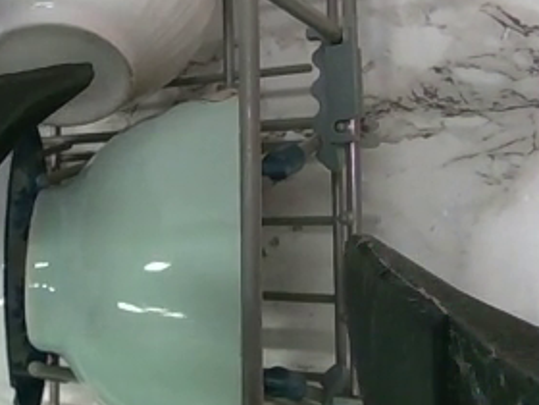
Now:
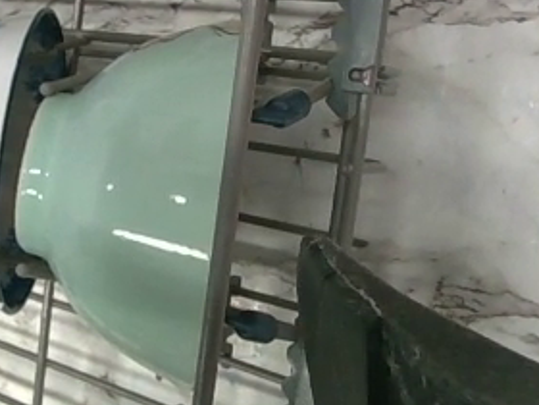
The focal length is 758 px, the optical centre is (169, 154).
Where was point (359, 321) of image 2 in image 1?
on the gripper
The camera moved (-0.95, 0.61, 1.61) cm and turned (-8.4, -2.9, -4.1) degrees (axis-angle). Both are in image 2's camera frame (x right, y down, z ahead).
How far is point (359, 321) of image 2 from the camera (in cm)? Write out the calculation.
In image 1: it moves with the camera, so can't triangulate
Estimated depth ~ 9.8 cm
